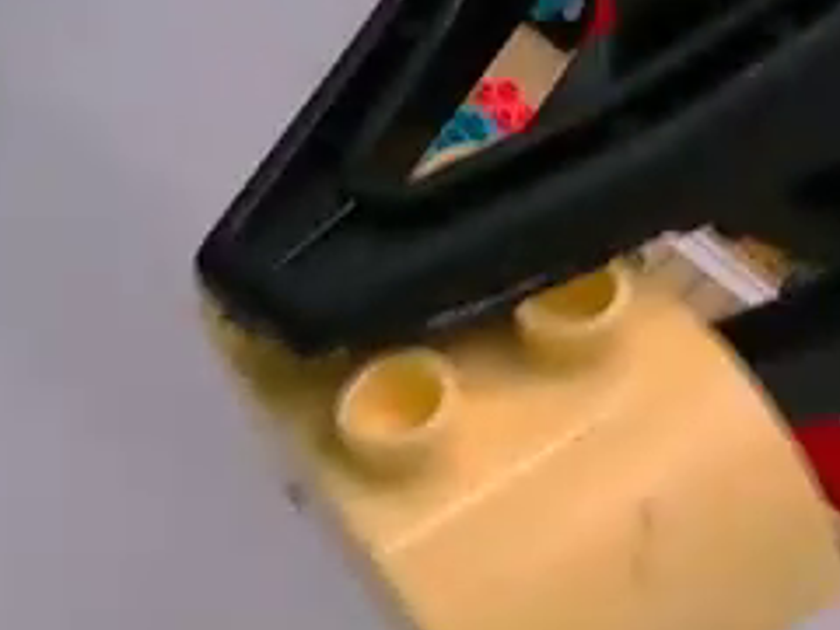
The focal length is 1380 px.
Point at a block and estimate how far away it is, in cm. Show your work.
Pixel: (610, 537)
Opposite edges: (370, 576), (716, 332)
Apparent size = sqrt((716 - 370)**2 + (576 - 332)**2) = 423 px
Real size ~ 3.2 cm
Depth = focal length * real size / apparent size = 1380 * 3.2 / 423 = 10.4 cm
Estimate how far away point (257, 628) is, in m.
0.368
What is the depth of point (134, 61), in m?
0.479
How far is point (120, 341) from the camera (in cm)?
40.0
